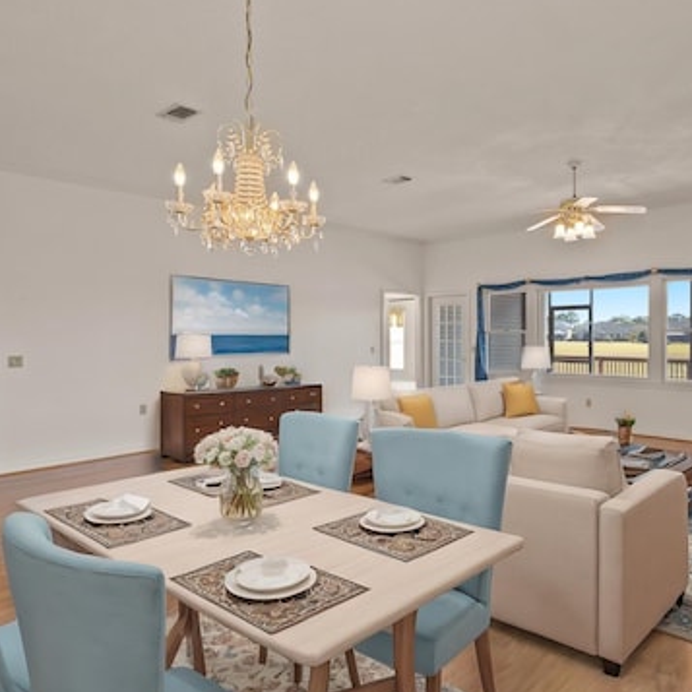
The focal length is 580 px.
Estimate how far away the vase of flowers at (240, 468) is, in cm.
186.4
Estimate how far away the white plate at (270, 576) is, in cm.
142.8
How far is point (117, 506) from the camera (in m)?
1.898
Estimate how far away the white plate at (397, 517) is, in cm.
186.0
